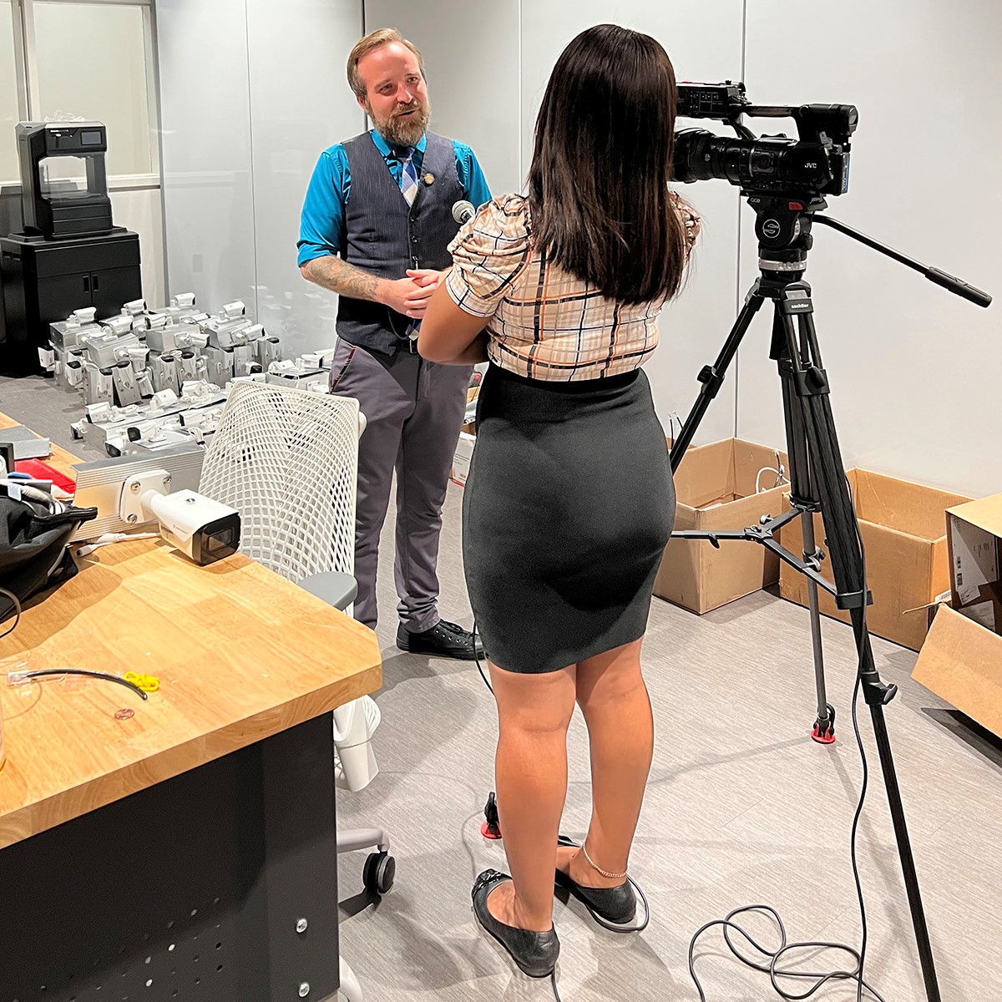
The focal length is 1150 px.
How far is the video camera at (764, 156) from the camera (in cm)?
186.4
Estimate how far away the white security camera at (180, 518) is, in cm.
169.9
